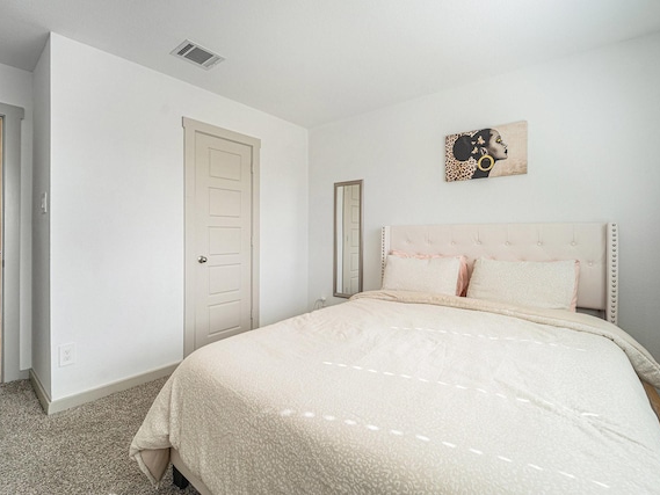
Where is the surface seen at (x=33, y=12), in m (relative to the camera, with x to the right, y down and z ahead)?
(-1.76, -1.40, 1.83)

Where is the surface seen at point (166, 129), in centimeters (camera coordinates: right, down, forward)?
(-136, -98, 259)

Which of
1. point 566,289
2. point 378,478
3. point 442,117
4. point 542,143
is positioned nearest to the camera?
point 378,478

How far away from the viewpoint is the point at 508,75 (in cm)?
258

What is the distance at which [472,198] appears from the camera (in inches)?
108

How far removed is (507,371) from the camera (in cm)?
117

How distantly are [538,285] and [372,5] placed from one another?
2.02 meters

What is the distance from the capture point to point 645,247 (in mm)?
2123

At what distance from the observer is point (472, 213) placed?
275 cm

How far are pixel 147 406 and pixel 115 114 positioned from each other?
2.12 m

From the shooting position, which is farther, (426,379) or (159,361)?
(159,361)

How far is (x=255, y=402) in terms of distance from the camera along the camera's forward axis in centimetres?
101

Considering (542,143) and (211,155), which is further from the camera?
(211,155)

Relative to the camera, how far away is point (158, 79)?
2.55 metres

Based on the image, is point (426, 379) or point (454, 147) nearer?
point (426, 379)

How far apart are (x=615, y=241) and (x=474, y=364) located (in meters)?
1.68

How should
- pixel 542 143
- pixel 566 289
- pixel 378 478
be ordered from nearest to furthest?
pixel 378 478 < pixel 566 289 < pixel 542 143

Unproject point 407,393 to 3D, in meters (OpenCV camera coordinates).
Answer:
(0.24, 0.45, 0.99)

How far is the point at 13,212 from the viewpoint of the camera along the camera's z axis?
248cm

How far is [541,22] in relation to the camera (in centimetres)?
198

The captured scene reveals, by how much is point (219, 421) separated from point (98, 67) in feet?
8.38

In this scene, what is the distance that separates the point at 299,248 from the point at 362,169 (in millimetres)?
1205

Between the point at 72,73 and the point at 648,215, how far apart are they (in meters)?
3.95
